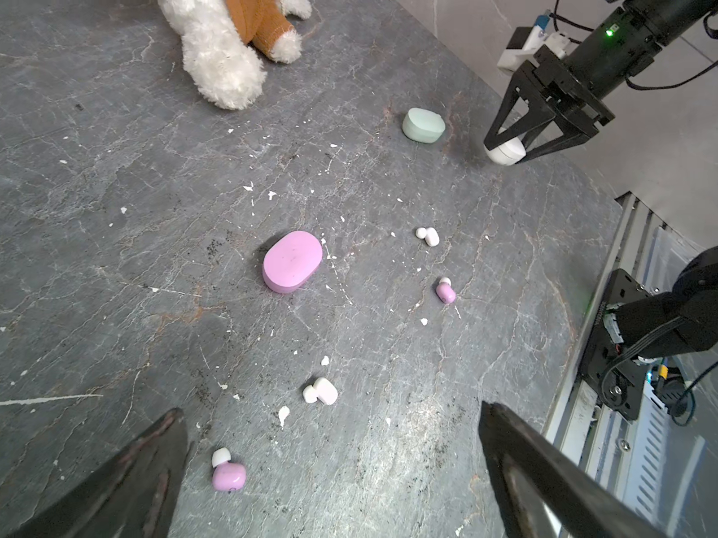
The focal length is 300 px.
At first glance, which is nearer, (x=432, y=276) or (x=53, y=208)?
(x=53, y=208)

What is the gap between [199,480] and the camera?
0.675 feet

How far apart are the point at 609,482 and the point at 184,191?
0.496 meters

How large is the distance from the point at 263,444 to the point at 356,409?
7.9cm

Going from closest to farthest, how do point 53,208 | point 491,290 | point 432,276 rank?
point 53,208 < point 432,276 < point 491,290

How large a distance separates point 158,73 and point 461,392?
0.458 metres

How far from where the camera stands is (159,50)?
1.094 ft

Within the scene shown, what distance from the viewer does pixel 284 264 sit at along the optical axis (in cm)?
26.2

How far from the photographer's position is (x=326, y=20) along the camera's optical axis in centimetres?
48.0

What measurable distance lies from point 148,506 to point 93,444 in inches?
7.01

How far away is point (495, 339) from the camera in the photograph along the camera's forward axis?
345mm

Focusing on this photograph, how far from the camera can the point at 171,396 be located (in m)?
0.217

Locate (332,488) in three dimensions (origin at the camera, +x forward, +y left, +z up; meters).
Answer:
(0.233, 0.021, -0.154)

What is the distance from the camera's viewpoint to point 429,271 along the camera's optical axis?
1.143 feet

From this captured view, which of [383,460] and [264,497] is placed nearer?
[264,497]

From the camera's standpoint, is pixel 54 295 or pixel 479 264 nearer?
pixel 54 295

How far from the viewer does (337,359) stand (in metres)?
0.272

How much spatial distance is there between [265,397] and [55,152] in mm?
279

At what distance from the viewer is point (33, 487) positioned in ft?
0.575

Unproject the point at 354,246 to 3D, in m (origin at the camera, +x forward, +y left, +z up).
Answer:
(0.326, 0.006, 0.024)

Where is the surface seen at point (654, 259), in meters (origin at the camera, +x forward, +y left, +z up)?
(0.523, -0.475, 0.015)

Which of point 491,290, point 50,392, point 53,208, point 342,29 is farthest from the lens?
point 342,29

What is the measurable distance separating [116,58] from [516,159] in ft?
1.592
